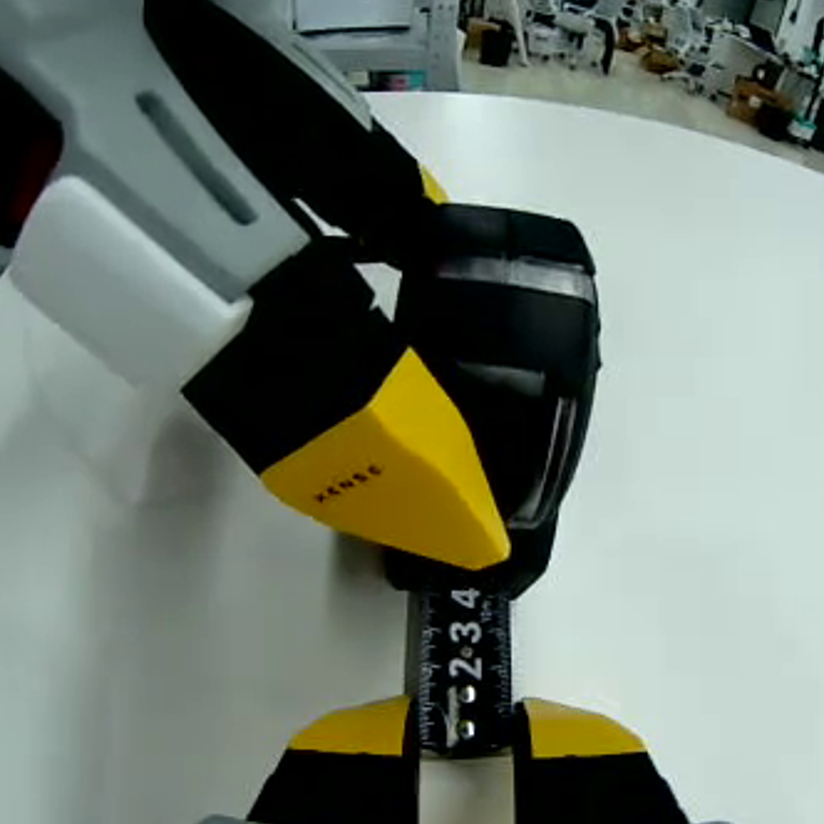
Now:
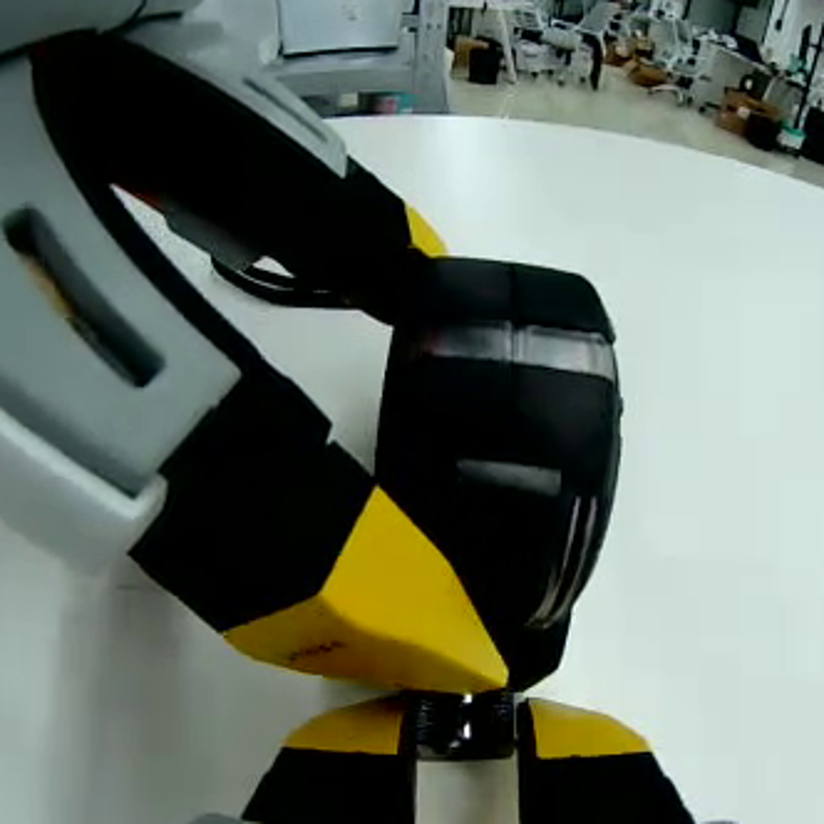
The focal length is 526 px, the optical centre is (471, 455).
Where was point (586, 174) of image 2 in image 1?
[592, 152]
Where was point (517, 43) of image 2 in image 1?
[529, 26]
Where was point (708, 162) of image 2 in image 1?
[714, 146]
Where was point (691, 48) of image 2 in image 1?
[704, 36]
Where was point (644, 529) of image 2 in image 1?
[634, 467]
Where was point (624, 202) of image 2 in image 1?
[626, 178]
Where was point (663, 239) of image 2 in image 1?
[663, 213]
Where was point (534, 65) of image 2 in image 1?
[546, 49]
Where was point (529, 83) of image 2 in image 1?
[541, 65]
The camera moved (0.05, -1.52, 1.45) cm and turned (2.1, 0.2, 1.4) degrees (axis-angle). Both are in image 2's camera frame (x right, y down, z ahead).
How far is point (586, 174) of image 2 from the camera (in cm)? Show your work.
Match in image 1: (592, 152)
Lens distortion: too large to triangulate
Depth by eye ~ 35.8 cm
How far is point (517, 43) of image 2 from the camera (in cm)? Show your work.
Match in image 1: (529, 26)
Lens distortion: too large to triangulate
Depth by eye ~ 329.9 cm
